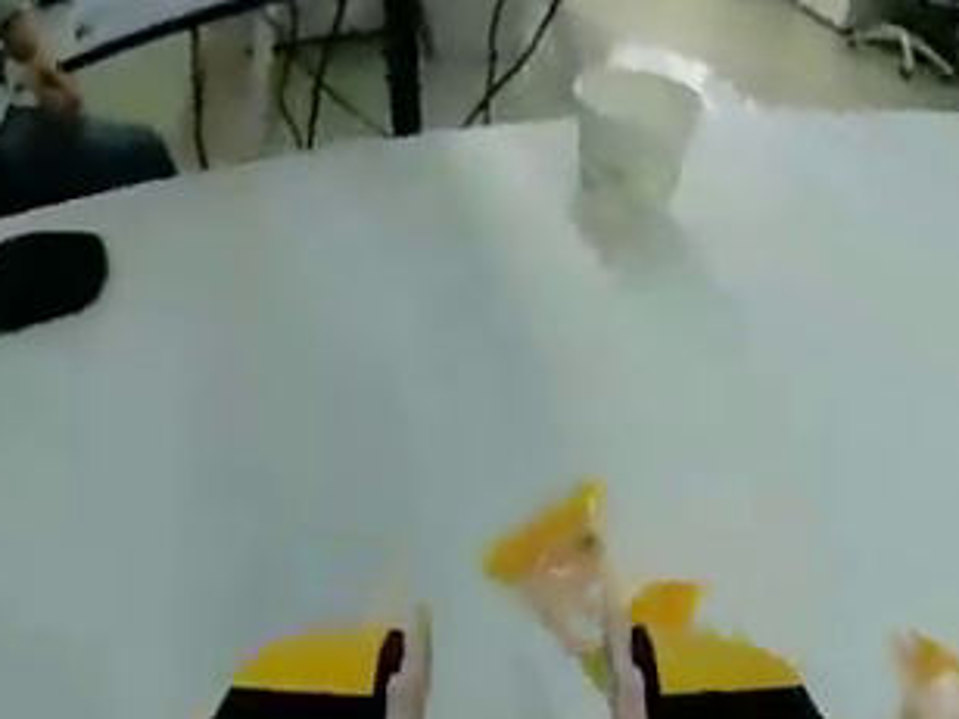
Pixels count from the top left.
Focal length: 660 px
Question: Quick check: how far is the black bar seen at x=406, y=17 from the paper cup seen at x=636, y=113?
Answer: 424 millimeters.

Question: Width across the paper cup seen at x=636, y=113, please.
Answer: 58 millimeters.

Question: Between the paper cup seen at x=636, y=113 and the black bar seen at x=406, y=17, which is further from where the shot was taken?
Answer: The black bar.

